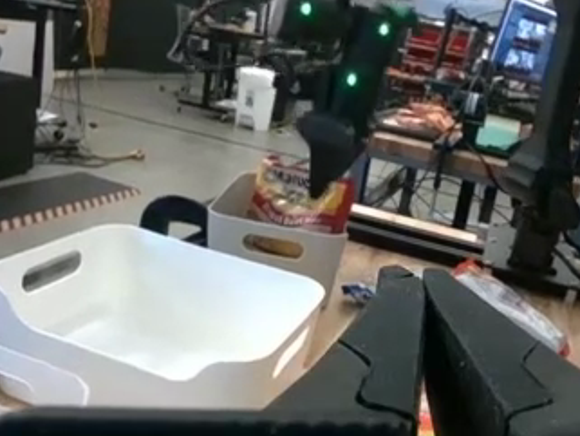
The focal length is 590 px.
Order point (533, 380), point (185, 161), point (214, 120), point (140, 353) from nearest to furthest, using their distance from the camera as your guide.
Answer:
point (533, 380)
point (140, 353)
point (185, 161)
point (214, 120)

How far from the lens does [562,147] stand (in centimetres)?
66.8

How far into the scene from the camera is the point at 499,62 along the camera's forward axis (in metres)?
2.241

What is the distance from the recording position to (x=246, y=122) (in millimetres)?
6031

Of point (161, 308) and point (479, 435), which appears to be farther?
point (161, 308)

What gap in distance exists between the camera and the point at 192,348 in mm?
483

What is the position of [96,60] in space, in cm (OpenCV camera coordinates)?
(-174.0, -144.0, 556.7)

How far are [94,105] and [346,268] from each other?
17.217ft

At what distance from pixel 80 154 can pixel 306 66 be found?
381.2cm

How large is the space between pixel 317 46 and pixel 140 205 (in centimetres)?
299.7

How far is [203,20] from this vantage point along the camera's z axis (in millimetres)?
5626

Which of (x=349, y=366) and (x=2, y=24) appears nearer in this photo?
(x=349, y=366)

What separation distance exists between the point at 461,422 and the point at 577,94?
0.681 meters

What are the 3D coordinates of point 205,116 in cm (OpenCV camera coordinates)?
(-84.1, -103.3, 609.1)

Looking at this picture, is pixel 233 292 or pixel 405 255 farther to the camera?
pixel 405 255

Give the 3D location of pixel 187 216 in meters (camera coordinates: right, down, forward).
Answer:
(-0.116, -0.003, 0.698)

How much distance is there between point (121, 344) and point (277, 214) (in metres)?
0.230

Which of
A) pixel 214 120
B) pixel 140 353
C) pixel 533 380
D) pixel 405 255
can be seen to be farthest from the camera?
pixel 214 120

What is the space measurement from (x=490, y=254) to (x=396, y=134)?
1.149 m

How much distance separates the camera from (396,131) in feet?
6.242

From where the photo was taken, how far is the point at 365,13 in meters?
0.576

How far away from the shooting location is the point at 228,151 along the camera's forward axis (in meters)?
5.016

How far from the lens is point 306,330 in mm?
408
